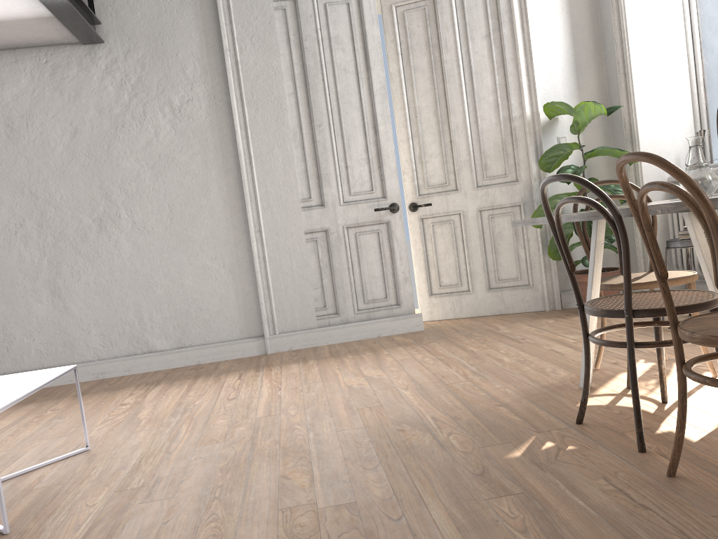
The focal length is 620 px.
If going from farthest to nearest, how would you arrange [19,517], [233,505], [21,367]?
[21,367]
[19,517]
[233,505]

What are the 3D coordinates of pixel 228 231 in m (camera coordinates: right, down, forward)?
(-0.99, -0.33, 4.73)

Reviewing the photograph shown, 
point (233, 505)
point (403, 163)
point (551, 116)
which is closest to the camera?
point (233, 505)

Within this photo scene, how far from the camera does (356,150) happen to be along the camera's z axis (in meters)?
4.86

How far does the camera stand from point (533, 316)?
16.0 feet

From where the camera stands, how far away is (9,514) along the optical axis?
2171 mm

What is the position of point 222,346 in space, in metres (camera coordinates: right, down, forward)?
(-1.04, 0.54, 4.74)

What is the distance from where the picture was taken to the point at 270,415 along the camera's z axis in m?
3.02

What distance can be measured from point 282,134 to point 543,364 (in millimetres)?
2630

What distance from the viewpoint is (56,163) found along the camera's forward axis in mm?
4560

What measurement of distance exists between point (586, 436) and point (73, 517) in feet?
5.81

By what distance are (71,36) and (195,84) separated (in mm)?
885

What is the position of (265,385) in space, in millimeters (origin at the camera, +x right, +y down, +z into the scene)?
(-554, 655, 3682)

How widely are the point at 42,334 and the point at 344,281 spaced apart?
228cm

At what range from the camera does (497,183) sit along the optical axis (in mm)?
5095

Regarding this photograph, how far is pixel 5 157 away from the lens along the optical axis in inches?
178

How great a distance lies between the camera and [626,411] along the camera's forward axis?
239 centimetres

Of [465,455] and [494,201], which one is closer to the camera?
[465,455]

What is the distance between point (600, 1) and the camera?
4.95m

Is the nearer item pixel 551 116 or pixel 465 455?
pixel 465 455

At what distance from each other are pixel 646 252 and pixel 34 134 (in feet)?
15.3

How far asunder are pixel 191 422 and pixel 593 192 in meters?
2.17

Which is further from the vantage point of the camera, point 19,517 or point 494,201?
point 494,201
